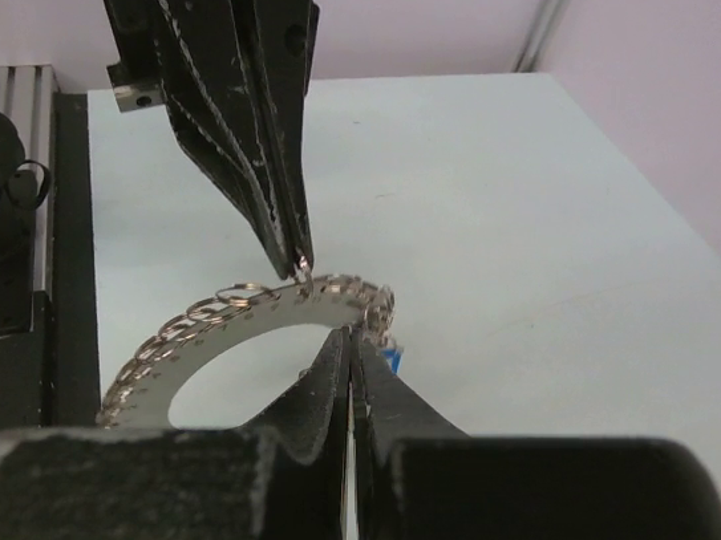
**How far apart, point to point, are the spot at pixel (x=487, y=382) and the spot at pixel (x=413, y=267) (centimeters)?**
14.5 centimeters

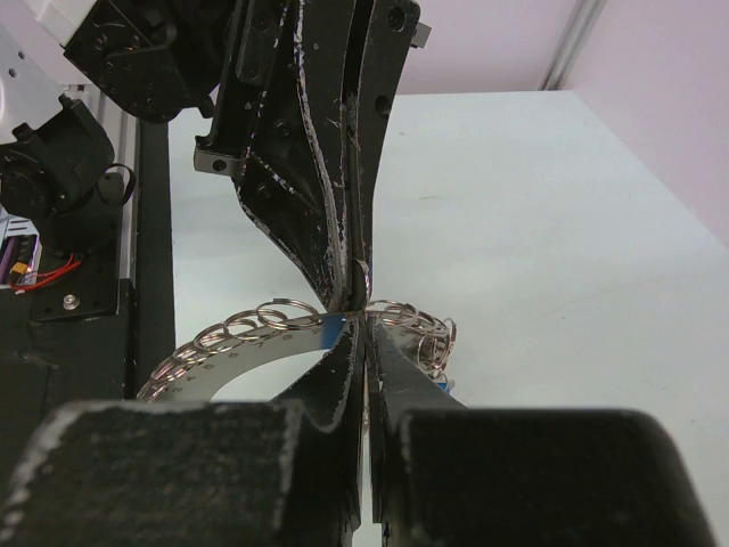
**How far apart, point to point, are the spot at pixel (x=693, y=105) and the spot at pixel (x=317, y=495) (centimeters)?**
75.7 centimeters

